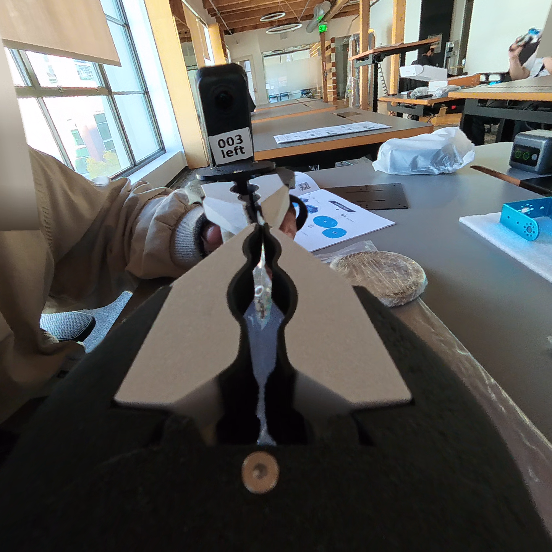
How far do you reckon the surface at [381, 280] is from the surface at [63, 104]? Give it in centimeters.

329.9

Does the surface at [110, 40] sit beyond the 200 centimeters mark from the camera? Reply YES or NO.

YES

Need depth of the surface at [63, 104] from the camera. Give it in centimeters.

251.6

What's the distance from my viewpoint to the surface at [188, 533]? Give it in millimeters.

45

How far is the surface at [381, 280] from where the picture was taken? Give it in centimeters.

31.6

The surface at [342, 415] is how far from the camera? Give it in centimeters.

6.3

